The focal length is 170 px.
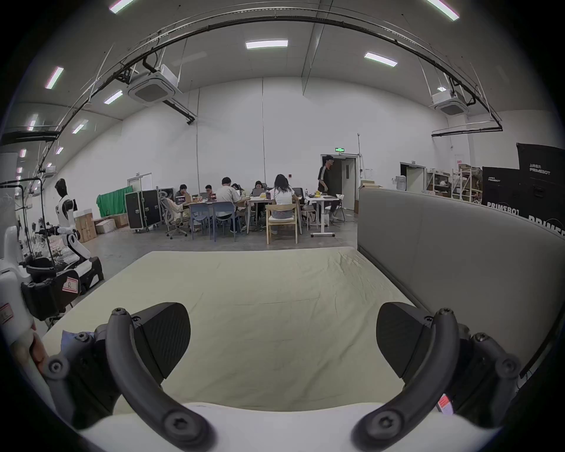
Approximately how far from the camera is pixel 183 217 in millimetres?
3607

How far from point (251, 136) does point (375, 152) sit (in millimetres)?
4838

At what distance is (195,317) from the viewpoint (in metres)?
0.62

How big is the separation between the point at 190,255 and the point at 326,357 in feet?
4.30

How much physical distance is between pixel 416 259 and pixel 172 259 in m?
1.70

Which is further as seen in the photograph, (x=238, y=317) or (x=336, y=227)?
(x=336, y=227)

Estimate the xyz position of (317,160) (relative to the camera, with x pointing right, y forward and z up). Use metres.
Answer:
(1.282, 5.671, 2.390)

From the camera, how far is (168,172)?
552.6 cm

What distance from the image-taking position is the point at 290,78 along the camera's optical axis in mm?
4823

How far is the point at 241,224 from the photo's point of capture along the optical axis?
402.6 cm

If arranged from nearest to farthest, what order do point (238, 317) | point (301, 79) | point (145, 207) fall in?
point (238, 317), point (145, 207), point (301, 79)

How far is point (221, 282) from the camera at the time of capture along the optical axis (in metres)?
0.92

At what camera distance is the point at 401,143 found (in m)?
5.52

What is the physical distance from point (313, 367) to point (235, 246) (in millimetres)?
2726

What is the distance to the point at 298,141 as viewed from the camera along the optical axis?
5.49 m

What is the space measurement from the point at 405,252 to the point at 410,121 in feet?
28.18

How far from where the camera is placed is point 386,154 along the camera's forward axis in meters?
5.65

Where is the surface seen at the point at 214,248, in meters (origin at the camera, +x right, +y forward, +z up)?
(-1.214, 2.822, -0.398)

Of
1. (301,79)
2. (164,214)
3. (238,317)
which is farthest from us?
(301,79)

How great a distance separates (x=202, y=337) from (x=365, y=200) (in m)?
1.29

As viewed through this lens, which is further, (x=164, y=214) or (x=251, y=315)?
(x=164, y=214)

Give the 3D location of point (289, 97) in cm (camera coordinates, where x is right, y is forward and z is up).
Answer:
(27.2, 505.2, 481.5)

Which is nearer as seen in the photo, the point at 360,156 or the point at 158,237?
the point at 158,237
